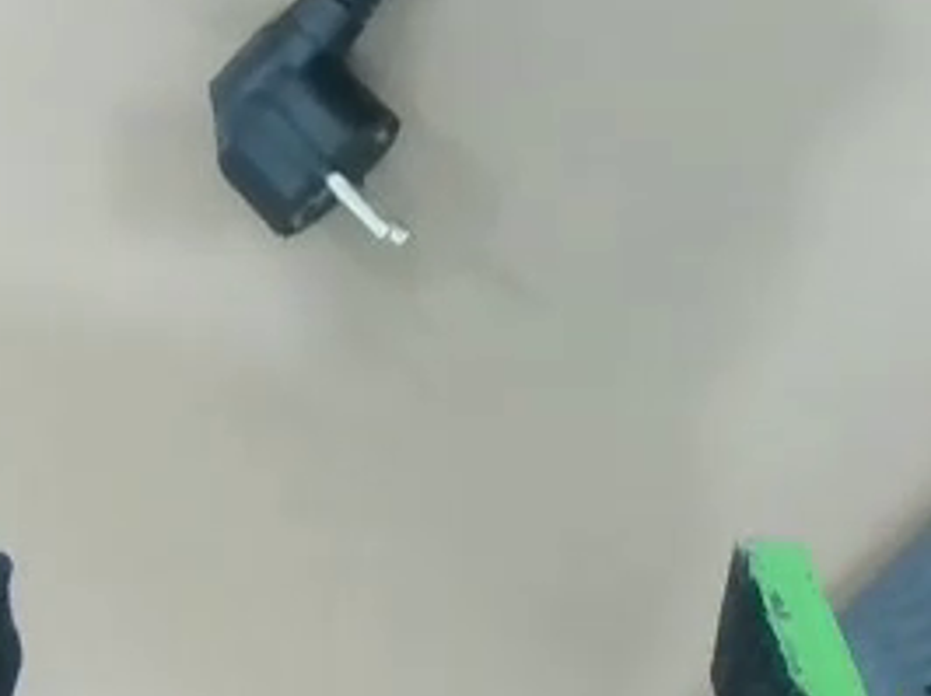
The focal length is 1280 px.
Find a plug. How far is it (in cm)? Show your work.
Pixel: (306, 131)
Edge pixels: (211, 93), (372, 91)
Apparent size = sqrt((372 - 211)**2 + (93 - 91)**2) = 161 px
True size ~ 3.5 cm
Distance = focal length * true size / apparent size = 1280 * 3.5 / 161 = 27.8 cm
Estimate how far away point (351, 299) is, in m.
0.30
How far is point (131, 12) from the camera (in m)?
0.28
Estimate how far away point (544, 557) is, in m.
0.32
